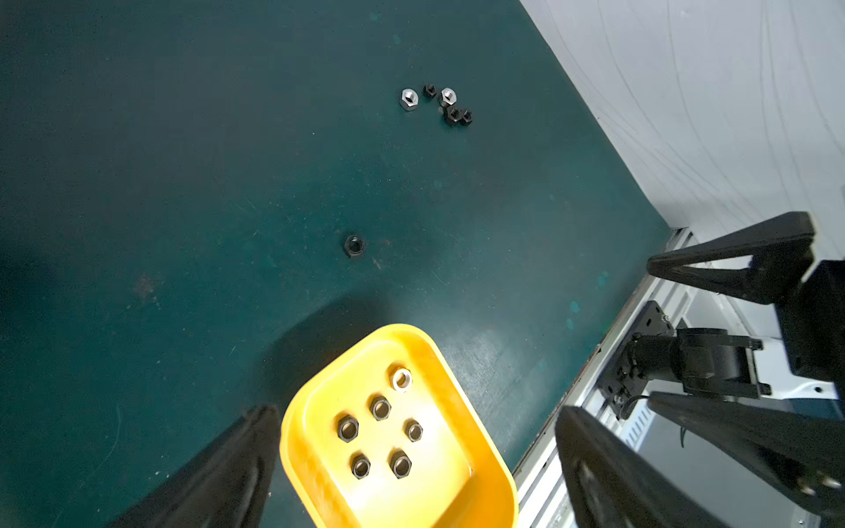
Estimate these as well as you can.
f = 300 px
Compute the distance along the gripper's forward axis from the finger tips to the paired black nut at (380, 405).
16 centimeters.
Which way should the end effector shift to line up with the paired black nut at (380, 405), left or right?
Left.
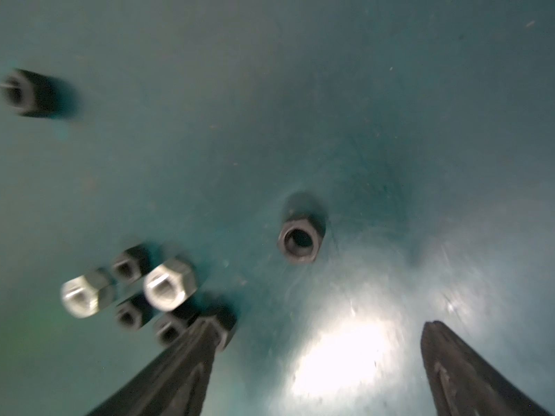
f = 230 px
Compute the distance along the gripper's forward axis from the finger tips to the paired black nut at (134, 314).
4 centimeters.
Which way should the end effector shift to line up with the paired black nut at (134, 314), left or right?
Left.
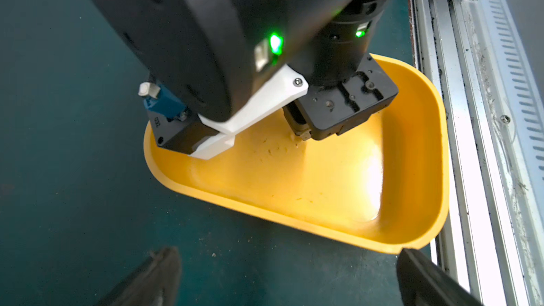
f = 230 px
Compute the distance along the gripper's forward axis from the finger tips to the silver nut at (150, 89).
5 centimeters.
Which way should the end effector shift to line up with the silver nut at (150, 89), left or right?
Left.
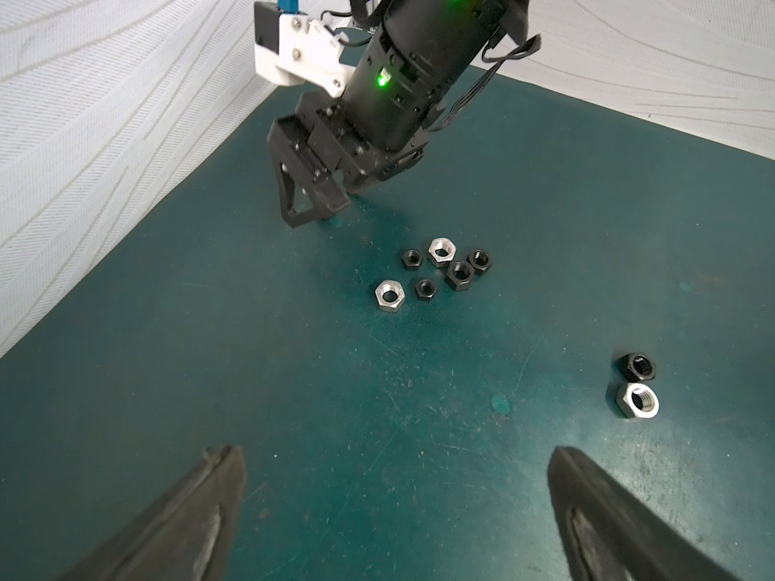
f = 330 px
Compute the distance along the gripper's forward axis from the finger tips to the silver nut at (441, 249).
23 centimeters.
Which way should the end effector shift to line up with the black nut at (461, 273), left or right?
Right.
